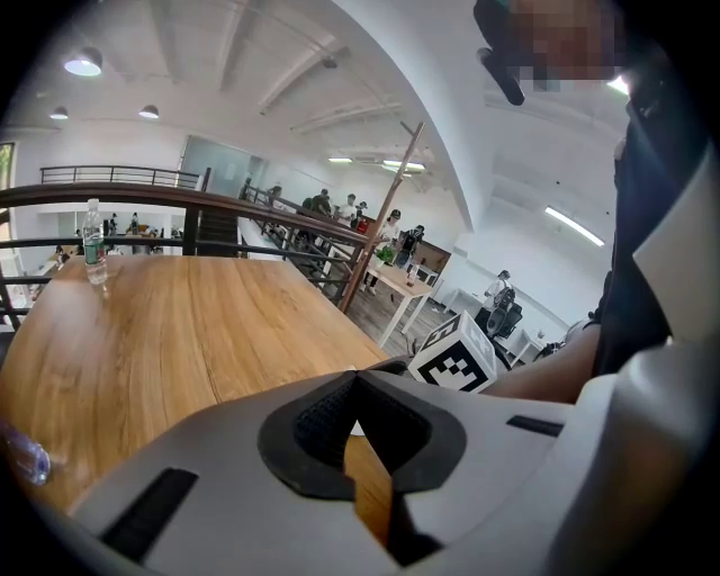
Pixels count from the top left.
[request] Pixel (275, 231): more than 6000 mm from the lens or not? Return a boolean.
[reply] False
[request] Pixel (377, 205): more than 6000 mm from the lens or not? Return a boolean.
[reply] False
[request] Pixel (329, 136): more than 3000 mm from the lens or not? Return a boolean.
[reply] True
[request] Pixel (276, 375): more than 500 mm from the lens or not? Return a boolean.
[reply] False
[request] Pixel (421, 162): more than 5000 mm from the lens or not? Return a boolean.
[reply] False
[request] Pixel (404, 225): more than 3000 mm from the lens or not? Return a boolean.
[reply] True
